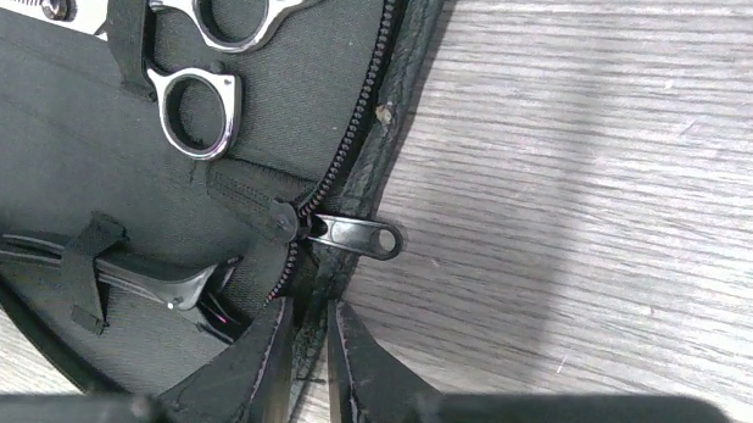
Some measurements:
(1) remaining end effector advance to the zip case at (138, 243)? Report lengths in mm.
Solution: ~34 millimeters.
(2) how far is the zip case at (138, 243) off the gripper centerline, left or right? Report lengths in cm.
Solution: 5.8 centimeters to the left.
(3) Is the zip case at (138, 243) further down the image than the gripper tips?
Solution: No.
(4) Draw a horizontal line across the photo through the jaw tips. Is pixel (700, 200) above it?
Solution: Yes.
